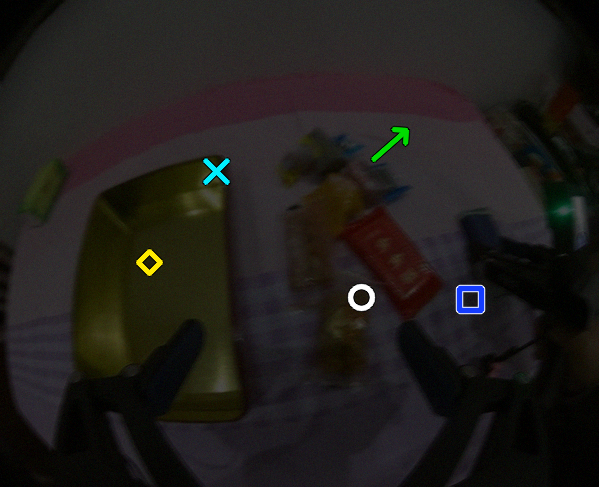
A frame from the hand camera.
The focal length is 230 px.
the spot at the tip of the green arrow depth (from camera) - 31 cm
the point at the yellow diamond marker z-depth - 21 cm
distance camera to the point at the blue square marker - 20 cm
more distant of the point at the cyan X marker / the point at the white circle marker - The point at the cyan X marker
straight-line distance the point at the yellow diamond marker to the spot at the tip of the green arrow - 41 cm
